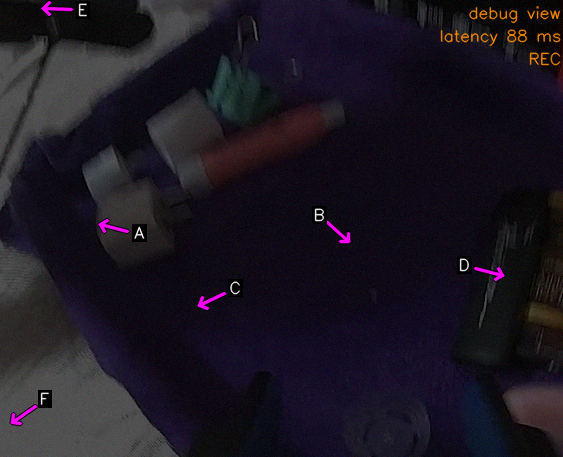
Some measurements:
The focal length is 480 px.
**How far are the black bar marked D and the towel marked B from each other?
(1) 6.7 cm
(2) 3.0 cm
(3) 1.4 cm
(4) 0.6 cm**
1

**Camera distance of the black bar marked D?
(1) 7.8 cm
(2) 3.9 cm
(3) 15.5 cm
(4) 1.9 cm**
3

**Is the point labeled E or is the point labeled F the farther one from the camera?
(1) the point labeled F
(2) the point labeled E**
1

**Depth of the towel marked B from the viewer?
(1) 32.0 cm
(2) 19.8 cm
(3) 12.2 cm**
2

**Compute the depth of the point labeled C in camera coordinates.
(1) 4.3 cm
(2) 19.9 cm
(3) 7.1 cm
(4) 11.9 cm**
2

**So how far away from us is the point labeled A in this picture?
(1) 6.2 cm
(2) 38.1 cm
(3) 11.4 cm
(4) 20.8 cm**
4

